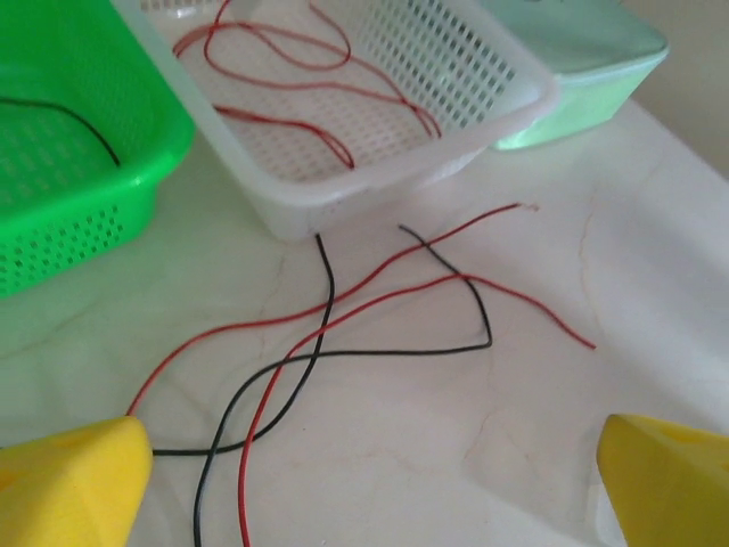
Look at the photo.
With the gripper as reference, the green basket at (72, 204) sits to the left.
The remaining forward travel before the fingers are even with the green basket at (72, 204) is 12.9 cm.
The white basket at (444, 50) is located 38.9 cm from the end effector's fingertips.
